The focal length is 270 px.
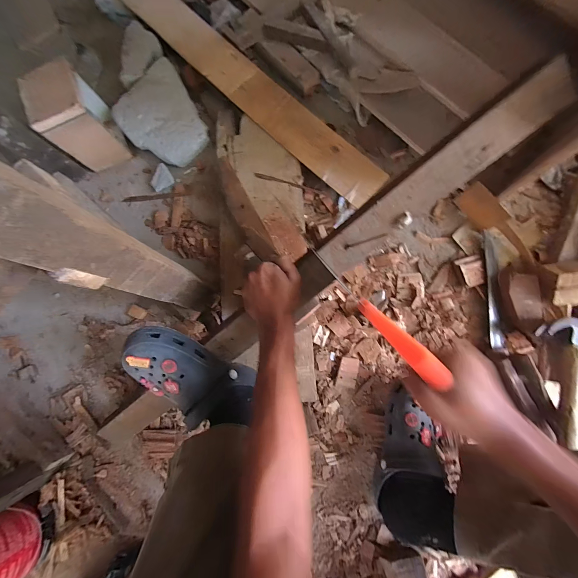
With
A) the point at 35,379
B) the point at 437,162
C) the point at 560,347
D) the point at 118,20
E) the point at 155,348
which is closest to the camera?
the point at 437,162

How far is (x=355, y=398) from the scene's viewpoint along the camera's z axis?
54.9 cm

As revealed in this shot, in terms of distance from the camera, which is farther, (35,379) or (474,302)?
(35,379)

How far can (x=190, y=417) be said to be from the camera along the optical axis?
399 millimetres

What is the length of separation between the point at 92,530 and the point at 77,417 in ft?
0.739

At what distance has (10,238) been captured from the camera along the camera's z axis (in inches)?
8.06

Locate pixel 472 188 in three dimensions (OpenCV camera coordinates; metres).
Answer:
(0.360, -0.198, 0.524)

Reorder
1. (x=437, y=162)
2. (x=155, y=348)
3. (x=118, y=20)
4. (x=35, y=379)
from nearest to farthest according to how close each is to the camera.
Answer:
(x=437, y=162) < (x=155, y=348) < (x=35, y=379) < (x=118, y=20)

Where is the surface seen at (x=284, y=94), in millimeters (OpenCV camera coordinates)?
(-11, -439, 602)

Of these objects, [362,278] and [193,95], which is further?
[193,95]

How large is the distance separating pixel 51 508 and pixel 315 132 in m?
0.971

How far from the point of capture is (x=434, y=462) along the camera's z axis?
1.435 feet

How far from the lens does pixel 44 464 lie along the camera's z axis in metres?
0.545

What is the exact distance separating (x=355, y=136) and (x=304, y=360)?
526mm

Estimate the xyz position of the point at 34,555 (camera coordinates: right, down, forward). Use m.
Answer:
(-0.488, 0.512, 0.513)

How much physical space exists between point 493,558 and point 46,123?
1.021m

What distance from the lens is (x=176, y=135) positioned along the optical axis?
0.603 meters

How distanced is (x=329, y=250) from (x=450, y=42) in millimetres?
553

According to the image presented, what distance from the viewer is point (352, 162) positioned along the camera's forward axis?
0.574 meters

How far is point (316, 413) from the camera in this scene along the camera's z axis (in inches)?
21.32

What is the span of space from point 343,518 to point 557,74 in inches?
29.90

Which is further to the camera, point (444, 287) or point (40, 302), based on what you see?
point (40, 302)

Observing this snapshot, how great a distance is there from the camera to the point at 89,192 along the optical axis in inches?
25.68
